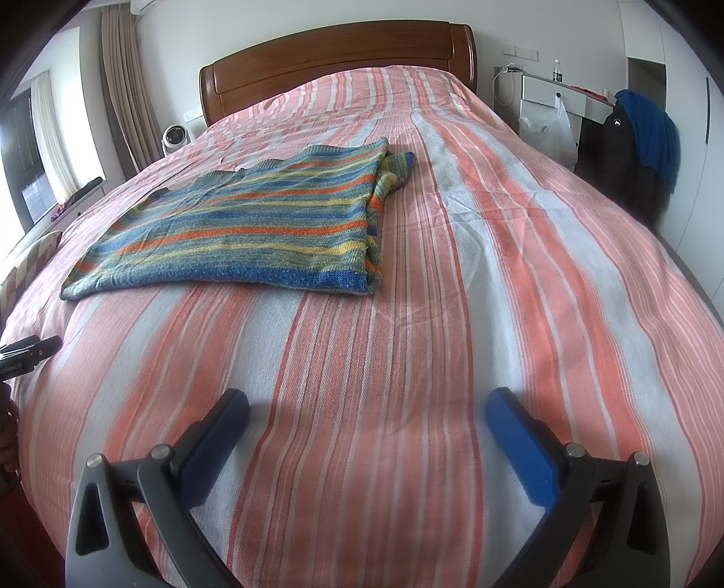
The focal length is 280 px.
quick q: point column 277, row 101 under 55 cm from the cam? Reply YES or NO.
NO.
Does point column 355, row 293 lie farther from the camera than point column 164, row 260? Reply YES or NO.
NO.
depth of the sweater @ column 244, row 225
Round it.
19 cm.
Give me the difference in range between the plastic bag @ column 550, row 122 and point column 571, row 235, the first being farther. Round it.
80 cm.
